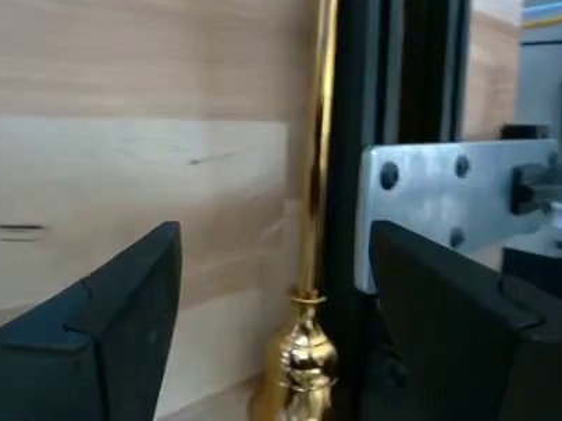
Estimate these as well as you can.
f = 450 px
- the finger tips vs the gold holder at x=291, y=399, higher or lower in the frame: higher
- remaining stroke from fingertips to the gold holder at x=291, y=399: 11 millimetres
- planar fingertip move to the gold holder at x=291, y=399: right 4 millimetres, down 62 millimetres
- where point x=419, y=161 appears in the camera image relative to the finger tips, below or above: above
